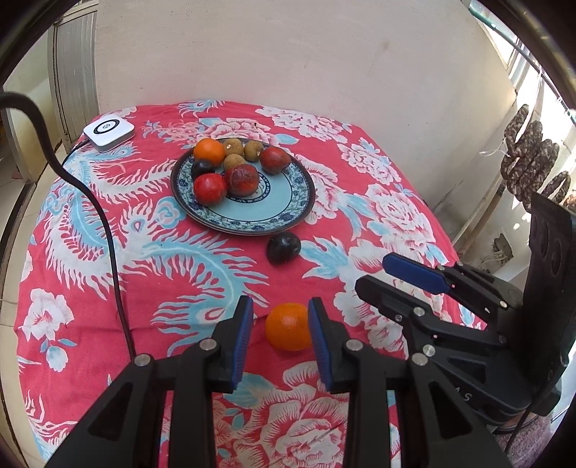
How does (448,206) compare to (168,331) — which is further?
(448,206)

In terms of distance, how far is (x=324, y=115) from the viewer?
40.6cm

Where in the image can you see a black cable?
(104, 223)

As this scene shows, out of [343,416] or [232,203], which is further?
[232,203]

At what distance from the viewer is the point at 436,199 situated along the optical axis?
87.5 centimetres

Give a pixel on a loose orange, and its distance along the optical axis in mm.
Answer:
[288,325], 129 mm

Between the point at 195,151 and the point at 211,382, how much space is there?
0.207 metres

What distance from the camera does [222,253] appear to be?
0.174m

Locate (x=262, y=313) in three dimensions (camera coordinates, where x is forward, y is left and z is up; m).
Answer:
(0.155, 0.012, -0.048)

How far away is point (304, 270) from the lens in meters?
0.187

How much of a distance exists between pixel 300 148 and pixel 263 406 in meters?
0.311

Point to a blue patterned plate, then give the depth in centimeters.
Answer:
[288,212], 21.3 centimeters

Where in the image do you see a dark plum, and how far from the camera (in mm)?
(283, 247), 171 mm

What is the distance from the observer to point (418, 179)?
691mm

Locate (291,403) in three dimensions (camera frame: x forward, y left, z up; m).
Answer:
(0.125, -0.009, -0.108)

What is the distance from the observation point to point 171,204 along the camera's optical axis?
0.612 ft

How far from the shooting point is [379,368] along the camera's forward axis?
6.3 cm

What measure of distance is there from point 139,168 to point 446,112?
0.773 meters

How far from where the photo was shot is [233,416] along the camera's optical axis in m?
0.111

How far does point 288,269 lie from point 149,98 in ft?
1.203

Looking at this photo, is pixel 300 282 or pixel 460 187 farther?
pixel 460 187
